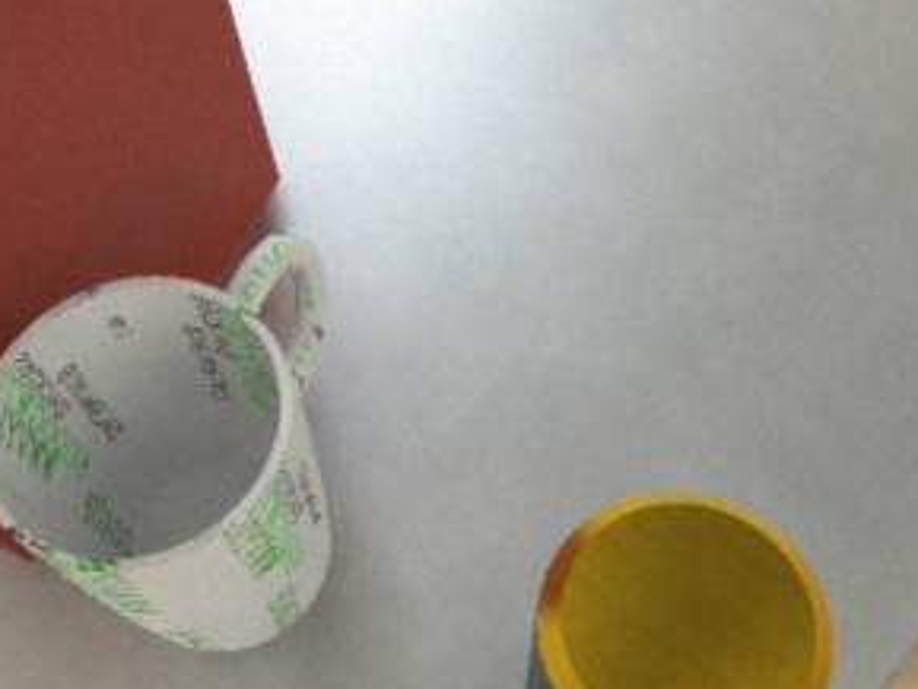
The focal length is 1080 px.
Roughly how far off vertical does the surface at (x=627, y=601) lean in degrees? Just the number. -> 90
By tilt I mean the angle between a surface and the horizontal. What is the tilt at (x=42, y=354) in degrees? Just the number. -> 89
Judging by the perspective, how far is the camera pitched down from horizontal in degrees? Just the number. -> 61
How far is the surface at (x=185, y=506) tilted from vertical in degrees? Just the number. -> 90
